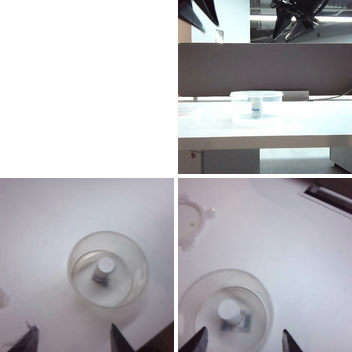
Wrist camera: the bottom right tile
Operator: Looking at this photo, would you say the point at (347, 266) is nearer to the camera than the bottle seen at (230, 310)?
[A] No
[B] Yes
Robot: A
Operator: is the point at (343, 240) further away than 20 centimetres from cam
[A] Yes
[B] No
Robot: A
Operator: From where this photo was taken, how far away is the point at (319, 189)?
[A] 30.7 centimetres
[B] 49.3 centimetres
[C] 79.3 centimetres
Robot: B
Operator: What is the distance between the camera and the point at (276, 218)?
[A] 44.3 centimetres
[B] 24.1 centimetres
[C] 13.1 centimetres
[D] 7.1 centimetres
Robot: A
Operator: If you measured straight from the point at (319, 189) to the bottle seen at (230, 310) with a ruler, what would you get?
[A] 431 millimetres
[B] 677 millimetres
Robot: A
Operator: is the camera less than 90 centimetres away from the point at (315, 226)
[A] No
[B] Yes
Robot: B
